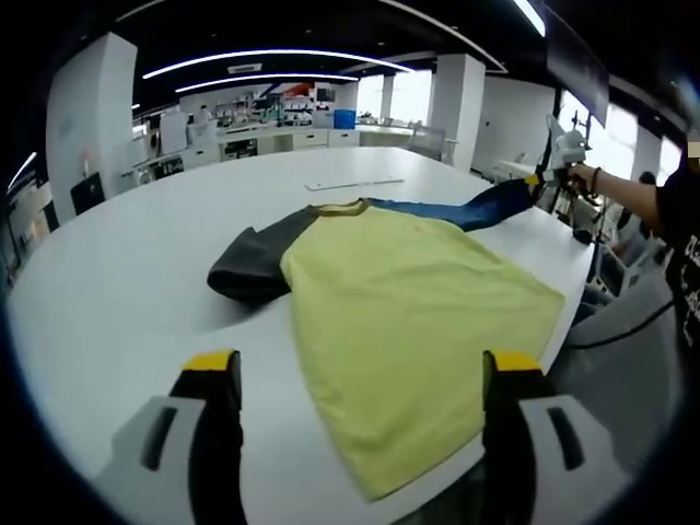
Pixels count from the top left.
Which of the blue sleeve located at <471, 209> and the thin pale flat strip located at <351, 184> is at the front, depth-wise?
Should be the blue sleeve.
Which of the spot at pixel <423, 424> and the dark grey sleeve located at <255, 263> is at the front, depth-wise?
Should be the spot at pixel <423, 424>.
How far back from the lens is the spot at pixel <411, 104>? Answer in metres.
Estimated at 4.972 m.
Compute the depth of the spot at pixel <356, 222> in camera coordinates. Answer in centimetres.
About 41.0 cm.
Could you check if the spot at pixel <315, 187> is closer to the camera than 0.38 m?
no
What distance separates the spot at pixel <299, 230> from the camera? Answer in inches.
14.8 in.
